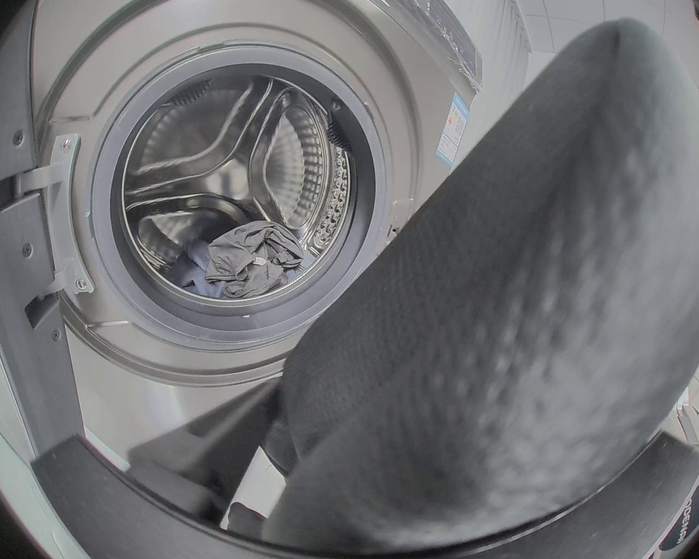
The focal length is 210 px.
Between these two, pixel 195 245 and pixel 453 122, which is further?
pixel 195 245

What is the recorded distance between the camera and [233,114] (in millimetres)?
313

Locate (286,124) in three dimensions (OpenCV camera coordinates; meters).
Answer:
(-0.147, -0.344, 0.396)

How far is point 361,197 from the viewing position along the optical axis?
10.98 inches

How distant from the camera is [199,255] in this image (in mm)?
344

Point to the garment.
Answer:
(504, 323)

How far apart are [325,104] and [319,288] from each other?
0.799 ft

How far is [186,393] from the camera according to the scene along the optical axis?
0.222 meters

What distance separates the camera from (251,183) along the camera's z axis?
1.301 feet

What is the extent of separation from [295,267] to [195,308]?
0.699 ft

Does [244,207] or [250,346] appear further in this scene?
[244,207]

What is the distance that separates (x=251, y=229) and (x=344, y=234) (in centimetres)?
17.7

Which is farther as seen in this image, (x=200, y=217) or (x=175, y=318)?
(x=200, y=217)

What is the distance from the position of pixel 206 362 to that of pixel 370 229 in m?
0.277

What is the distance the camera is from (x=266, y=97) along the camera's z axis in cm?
33.2

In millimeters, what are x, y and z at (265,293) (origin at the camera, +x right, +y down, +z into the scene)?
(-130, 22, 320)

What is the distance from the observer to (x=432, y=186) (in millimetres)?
311

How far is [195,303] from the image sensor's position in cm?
24.1
